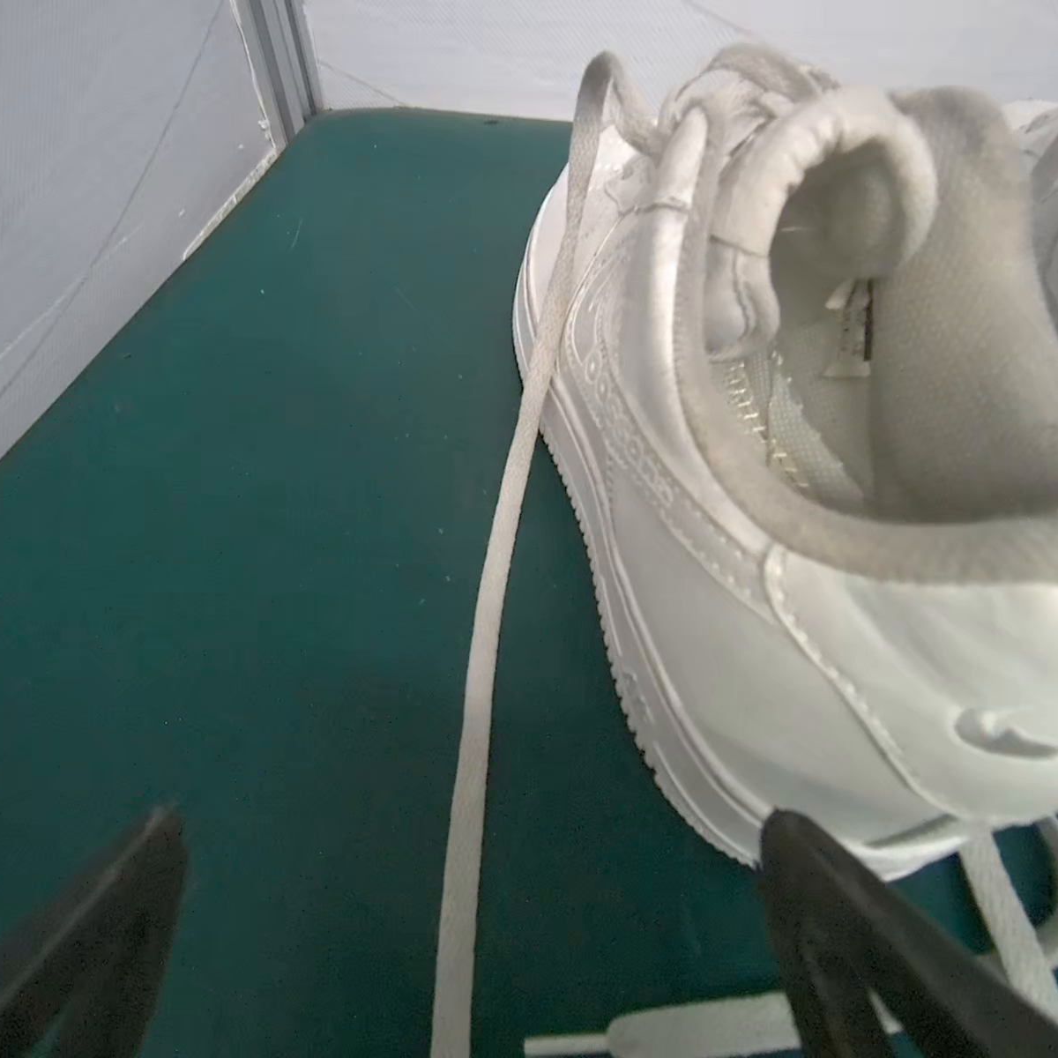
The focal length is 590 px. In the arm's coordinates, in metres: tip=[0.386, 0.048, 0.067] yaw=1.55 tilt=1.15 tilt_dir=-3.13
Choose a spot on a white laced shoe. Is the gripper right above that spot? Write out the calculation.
White laced shoe: at (920, 604)
Spot straight below the gripper: (492, 904)
Offset right in the picture ~ 0.064 m
Offset up in the picture ~ 0.022 m
Picture right, in the arm's axes = (cos(yaw), sin(yaw)) = (cos(1.55), sin(1.55)) = (0.021, 1.000)
Picture up, in the arm's axes = (-sin(yaw), cos(yaw)) = (-1.000, 0.021)
Move = offset right * picture right + offset up * picture up = 0.064 * (0.021, 1.000) + 0.022 * (-1.000, 0.021) = (-0.021, 0.064) m
Target = tip + move = (0.386, 0.048) + (-0.021, 0.064) = (0.365, 0.112) m
Distance to move = sqrt((-0.021)**2 + 0.064**2) = 0.067 m
Lined up (within 0.02 m)? 0.067 >= 0.02, so no
